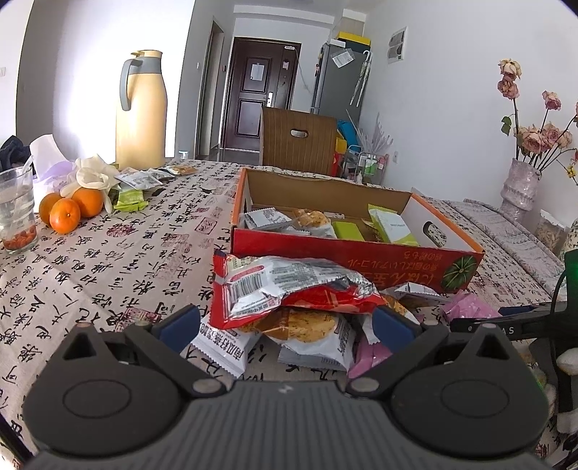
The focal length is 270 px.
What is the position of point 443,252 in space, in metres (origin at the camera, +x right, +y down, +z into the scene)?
(0.186, 0.014, 0.283)

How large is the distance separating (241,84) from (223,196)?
182.53 inches

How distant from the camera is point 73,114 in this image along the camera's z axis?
221.1 centimetres

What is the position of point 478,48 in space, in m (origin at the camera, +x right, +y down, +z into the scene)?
(1.011, -1.016, 0.868)

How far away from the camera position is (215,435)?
41 mm

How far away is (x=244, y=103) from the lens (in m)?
4.372

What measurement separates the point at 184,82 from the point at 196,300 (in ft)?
9.607

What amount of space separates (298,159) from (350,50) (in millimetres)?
2314

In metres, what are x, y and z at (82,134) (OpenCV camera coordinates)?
(-2.454, -1.273, 2.357)

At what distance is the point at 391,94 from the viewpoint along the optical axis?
6.734 ft

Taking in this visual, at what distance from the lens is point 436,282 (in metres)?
0.309

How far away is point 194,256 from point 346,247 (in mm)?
181

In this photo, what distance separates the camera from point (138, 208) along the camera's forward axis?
399 millimetres

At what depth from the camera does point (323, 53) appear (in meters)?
2.580

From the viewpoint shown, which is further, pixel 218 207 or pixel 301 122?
pixel 301 122

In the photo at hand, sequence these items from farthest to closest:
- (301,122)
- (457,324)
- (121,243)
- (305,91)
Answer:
(305,91) → (301,122) → (121,243) → (457,324)

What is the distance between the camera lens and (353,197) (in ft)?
1.591

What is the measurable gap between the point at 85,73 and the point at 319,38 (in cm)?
375.6

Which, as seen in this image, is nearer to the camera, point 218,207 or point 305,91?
point 218,207

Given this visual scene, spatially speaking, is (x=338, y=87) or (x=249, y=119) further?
(x=249, y=119)

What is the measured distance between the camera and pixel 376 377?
62 millimetres

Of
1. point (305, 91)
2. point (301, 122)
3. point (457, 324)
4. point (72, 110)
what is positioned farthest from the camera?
point (305, 91)

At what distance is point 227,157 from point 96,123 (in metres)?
2.104
